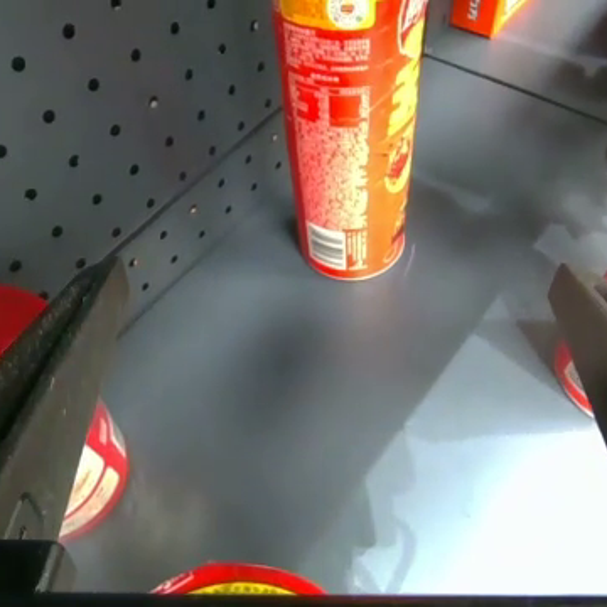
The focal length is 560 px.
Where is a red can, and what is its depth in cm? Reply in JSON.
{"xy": [349, 41], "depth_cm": 21.5}
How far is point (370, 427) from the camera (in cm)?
28.2
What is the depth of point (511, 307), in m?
0.314
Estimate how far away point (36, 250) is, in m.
0.262
